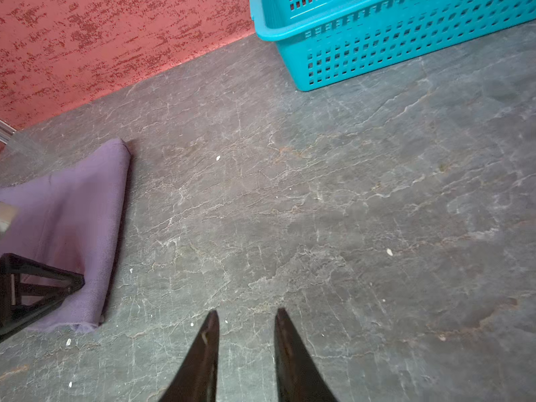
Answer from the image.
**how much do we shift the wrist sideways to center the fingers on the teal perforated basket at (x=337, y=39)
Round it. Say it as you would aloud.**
Ten centimetres to the right

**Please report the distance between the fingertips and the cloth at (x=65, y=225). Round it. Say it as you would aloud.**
Thirty-nine centimetres

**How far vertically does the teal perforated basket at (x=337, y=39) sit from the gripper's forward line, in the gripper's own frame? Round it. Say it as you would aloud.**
Twelve centimetres up

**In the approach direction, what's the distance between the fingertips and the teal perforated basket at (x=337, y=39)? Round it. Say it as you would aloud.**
Twenty-four centimetres

